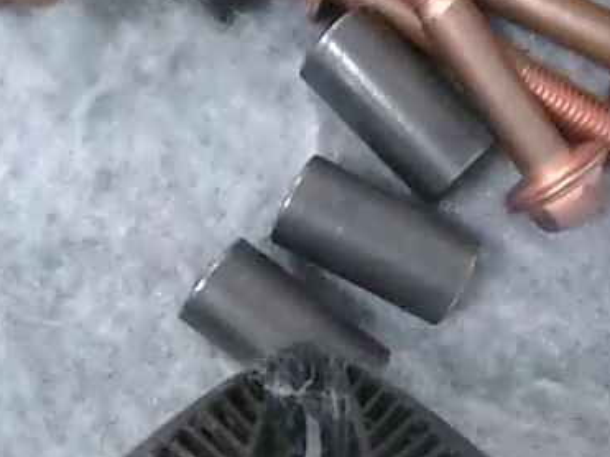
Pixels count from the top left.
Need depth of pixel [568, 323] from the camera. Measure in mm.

142 millimetres

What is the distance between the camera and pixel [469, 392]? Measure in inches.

5.5 inches

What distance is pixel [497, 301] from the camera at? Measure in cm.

14.3 centimetres

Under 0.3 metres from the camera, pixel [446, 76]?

yes

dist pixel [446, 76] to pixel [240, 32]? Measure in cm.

4.2 centimetres

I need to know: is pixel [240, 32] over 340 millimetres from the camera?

no

